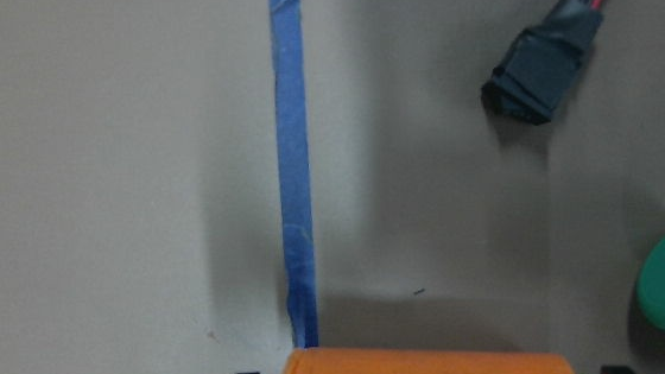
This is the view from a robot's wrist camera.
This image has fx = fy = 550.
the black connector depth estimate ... 6in
